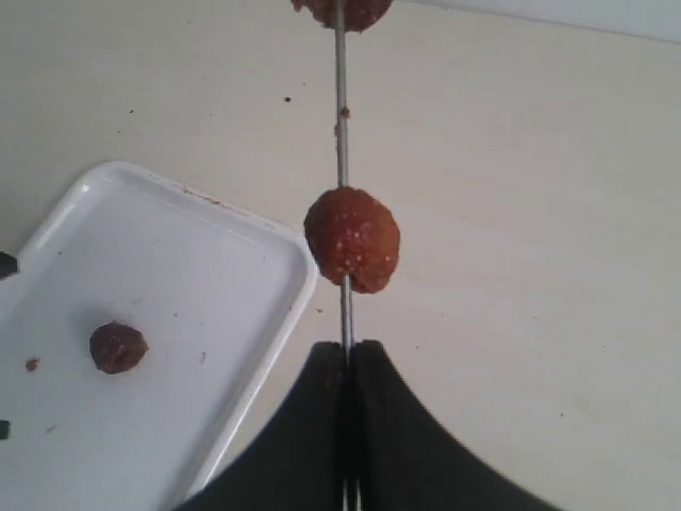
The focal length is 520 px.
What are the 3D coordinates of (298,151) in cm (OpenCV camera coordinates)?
(-2.7, -5.5, 34.9)

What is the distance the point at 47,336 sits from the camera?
1.052 feet

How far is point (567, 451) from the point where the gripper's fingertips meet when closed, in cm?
16.7

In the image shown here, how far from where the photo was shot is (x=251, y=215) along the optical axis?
324 mm

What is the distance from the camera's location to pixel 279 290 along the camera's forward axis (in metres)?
0.30

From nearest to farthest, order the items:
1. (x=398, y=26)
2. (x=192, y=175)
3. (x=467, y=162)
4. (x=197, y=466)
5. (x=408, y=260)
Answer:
(x=197, y=466)
(x=408, y=260)
(x=467, y=162)
(x=192, y=175)
(x=398, y=26)

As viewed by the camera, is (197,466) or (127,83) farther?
(127,83)

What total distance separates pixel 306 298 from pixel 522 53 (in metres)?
0.22

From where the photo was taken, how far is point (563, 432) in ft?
0.79

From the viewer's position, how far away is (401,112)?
1.138ft

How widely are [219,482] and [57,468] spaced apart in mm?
269

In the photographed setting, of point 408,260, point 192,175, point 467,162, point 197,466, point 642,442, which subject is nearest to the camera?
point 642,442

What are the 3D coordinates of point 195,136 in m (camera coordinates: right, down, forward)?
(-0.102, -0.070, 0.375)

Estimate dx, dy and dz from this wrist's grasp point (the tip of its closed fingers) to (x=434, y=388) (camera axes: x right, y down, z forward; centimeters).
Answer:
(4.6, 4.3, 14.2)

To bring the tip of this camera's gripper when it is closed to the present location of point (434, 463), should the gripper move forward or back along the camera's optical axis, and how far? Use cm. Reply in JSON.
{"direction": "back", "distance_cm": 5.0}

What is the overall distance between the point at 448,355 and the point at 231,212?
15.6 centimetres

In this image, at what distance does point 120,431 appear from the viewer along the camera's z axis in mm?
284

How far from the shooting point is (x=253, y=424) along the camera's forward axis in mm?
272

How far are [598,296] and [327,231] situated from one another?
0.21m

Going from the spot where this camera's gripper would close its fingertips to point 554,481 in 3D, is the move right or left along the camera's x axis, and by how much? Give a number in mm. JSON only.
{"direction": "right", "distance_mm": 94}

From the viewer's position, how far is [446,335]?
27.2 cm

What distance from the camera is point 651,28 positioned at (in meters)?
0.33

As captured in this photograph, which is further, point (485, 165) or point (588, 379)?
point (485, 165)

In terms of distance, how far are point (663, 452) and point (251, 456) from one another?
0.23 metres

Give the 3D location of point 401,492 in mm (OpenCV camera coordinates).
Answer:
(8, 31, 64)

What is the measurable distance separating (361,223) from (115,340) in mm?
225

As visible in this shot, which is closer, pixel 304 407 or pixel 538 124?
pixel 304 407
